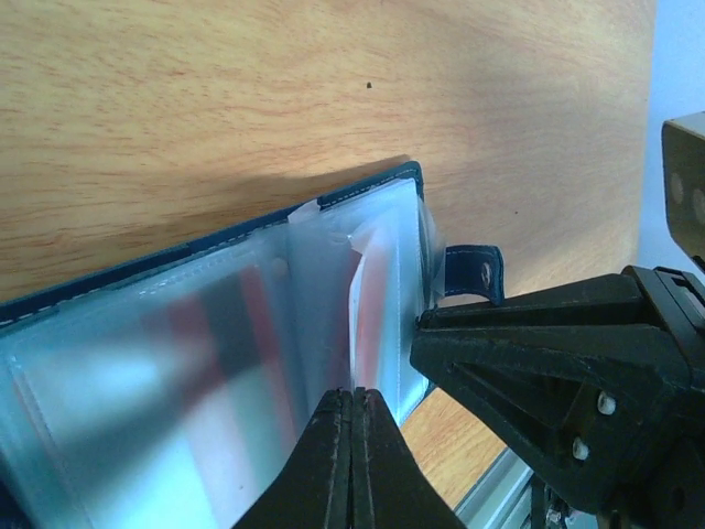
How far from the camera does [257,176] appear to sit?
12.1 centimetres

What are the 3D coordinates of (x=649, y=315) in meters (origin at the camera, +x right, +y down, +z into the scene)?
(0.101, 0.018, 0.144)

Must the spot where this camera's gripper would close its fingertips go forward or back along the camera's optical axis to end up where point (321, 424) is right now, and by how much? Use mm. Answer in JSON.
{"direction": "back", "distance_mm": 20}

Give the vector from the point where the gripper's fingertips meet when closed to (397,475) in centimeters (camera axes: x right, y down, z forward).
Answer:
(0.6, -0.4, -3.5)

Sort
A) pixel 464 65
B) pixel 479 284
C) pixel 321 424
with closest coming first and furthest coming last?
1. pixel 321 424
2. pixel 479 284
3. pixel 464 65

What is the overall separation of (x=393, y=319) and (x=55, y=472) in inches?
4.04

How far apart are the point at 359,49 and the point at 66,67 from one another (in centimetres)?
9.1

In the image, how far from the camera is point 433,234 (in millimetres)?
175

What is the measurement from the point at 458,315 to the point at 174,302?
0.105 metres

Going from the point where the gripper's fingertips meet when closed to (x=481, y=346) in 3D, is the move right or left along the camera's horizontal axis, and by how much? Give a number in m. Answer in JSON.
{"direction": "right", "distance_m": 0.044}

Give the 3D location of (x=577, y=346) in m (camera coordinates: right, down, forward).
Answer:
(0.069, 0.026, 0.130)

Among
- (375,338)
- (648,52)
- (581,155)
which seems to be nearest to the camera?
(375,338)

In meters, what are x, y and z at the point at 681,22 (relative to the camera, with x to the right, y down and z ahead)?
(0.387, -0.278, 0.500)

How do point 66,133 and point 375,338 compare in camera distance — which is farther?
point 375,338

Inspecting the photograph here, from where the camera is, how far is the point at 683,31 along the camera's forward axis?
0.500 metres

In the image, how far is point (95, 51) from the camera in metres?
0.089

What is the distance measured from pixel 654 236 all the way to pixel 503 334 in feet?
1.742

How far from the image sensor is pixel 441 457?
0.217m

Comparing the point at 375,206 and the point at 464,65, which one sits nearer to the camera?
the point at 375,206

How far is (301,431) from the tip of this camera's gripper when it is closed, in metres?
0.049

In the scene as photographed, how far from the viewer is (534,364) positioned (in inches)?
5.30

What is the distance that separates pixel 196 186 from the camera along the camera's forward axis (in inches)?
4.24

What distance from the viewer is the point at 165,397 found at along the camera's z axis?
102 mm

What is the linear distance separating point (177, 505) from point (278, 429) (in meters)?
0.033

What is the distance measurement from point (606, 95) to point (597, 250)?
13.8cm

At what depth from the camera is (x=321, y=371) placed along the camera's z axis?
132 mm
